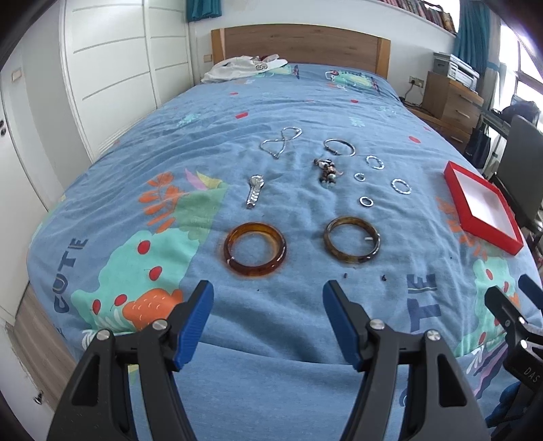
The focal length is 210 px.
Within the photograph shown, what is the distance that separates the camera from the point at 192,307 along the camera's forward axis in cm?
8.6

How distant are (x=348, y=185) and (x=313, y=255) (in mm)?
152

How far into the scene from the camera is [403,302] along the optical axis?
0.195 metres

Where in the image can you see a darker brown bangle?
[351, 239]

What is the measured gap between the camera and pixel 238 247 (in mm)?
257

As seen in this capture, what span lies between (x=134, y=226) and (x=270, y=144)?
0.306m

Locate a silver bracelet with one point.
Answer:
(339, 147)

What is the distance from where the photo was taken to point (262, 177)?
33.8cm

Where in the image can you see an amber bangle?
(255, 249)

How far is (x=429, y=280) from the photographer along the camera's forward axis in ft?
0.680

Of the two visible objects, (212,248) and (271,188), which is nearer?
(212,248)

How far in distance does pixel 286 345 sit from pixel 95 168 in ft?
2.308

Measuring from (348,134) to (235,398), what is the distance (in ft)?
1.824

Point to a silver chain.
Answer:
(280, 142)

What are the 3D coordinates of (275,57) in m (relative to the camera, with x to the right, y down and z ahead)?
(0.050, -1.247, 1.137)

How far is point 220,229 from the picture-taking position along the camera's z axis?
0.274m

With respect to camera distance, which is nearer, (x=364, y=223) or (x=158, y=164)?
(x=364, y=223)

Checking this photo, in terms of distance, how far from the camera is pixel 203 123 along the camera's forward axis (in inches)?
20.14

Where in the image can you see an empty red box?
(482,207)

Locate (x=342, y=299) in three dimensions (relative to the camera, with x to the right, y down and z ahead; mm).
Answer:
(35, 33, 90)

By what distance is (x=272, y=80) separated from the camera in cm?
102.0

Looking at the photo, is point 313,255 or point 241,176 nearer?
point 313,255

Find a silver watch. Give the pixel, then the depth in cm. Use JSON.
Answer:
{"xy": [255, 195], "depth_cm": 31.3}
